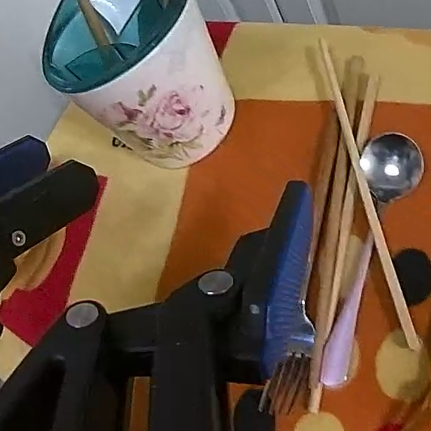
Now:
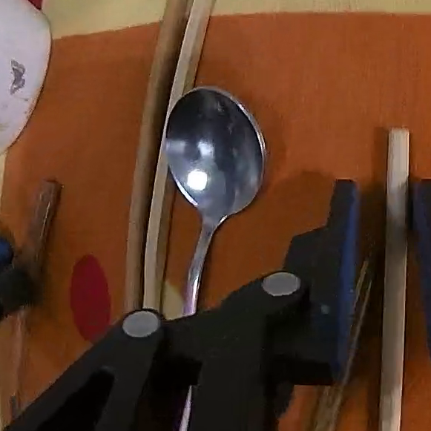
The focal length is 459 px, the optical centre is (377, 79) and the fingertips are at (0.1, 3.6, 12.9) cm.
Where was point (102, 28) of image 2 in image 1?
[283, 98]
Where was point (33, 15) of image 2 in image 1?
[226, 80]
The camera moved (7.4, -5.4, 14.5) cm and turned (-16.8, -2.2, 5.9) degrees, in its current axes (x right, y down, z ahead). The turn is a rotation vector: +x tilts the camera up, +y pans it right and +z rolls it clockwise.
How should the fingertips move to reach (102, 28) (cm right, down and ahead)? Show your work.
Match in image 1: (283, 98)
Lens distortion: too large to triangulate
Depth by eye: about 19.2 cm
Right of the camera: about -13.3 cm
Down from the camera: about -2.5 cm
From the fingertips = (right, down, depth) - fingertips = (-13.3, -2.5, 19.2) - (0.1, 3.6, 12.9) = (-13.4, -6.1, 6.3) cm
Would closing now pinch that exact spot? no
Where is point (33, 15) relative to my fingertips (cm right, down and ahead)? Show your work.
Match in image 1: (226, 80)
Lens distortion: too large to triangulate
Depth by eye: about 19.7 cm
Right of the camera: about -18.8 cm
Down from the camera: about -3.5 cm
From the fingertips = (right, down, depth) - fingertips = (-18.8, -3.5, 19.7) - (0.1, 3.6, 12.9) = (-18.9, -7.1, 6.8) cm
Would closing now pinch that exact spot? no
